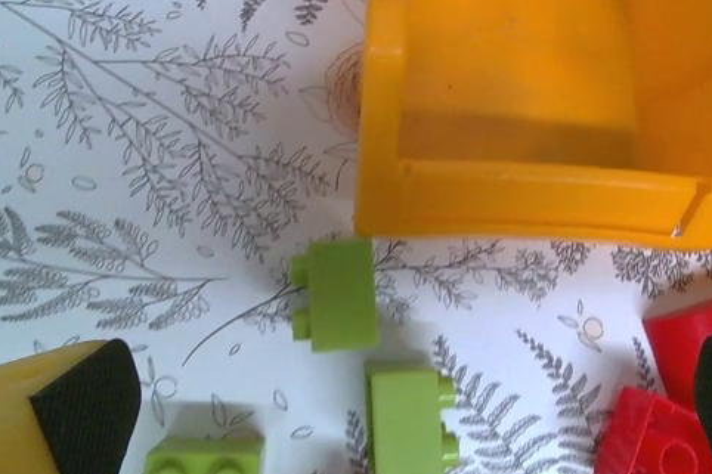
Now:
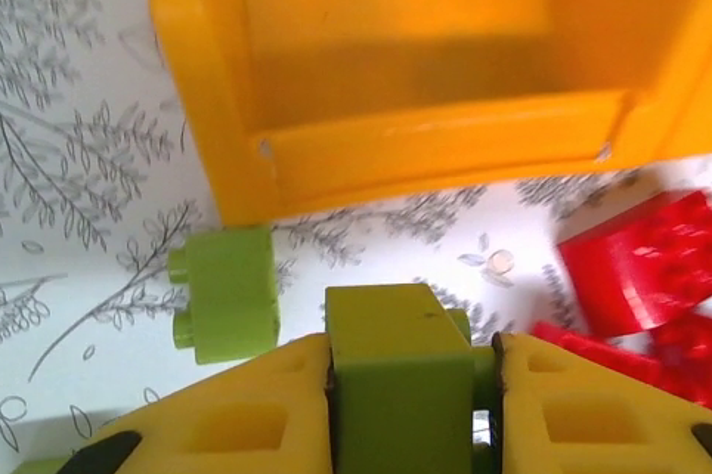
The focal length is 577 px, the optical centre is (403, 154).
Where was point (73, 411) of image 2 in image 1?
[213, 399]
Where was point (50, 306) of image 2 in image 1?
[211, 303]
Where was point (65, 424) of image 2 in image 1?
[205, 410]
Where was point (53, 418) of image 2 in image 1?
[196, 402]
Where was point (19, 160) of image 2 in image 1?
[208, 178]
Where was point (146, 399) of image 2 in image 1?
[275, 399]
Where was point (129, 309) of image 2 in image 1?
[273, 317]
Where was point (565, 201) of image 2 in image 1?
[654, 282]
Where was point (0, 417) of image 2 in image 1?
[155, 392]
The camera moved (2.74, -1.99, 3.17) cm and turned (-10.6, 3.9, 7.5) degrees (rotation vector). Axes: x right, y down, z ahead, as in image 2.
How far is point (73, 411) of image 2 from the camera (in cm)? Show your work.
In image 1: (213, 399)
Lens distortion: small
Without the rotation = (213, 399) rotated by (10.6, -3.9, -7.5) degrees = (208, 309)
Disparity in x = 208 - 73 = 135 px
Pixels from centre = 208 - 403 = -195 px
Depth = (focal length * move right - pixels from centre * move ahead) / disparity = (577 * 2.74 - (-195) * 3.17) / 135 = (1580.98 - (-618.15)) / 135 = 2199.13 / 135 = 16.3 cm
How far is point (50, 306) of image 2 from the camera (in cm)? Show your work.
In image 1: (211, 303)
Lens distortion: small
Without the rotation = (211, 303) rotated by (10.6, -3.9, -7.5) degrees = (188, 221)
Disparity in x = 188 - 50 = 138 px
Pixels from centre = 188 - 403 = -215 px
Depth = (focal length * move right - pixels from centre * move ahead) / disparity = (577 * 2.74 - (-215) * 3.17) / 138 = (1580.98 - (-681.55)) / 138 = 2262.53 / 138 = 16.4 cm
